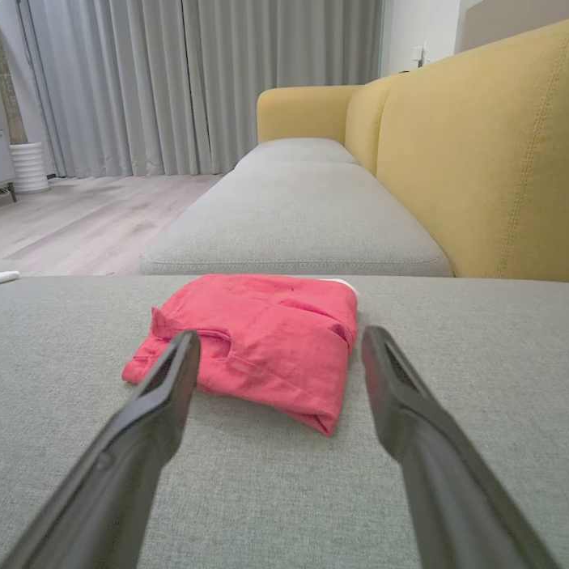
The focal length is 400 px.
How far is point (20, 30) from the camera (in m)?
3.303
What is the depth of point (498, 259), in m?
0.607
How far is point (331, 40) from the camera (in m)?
3.280
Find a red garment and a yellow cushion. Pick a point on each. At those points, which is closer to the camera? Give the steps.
Red garment: pixel (272, 323), depth ≈ 27.7 cm
Yellow cushion: pixel (560, 137), depth ≈ 50.6 cm
Compare the depths: 27.7 < 50.6
Closer to the camera: red garment
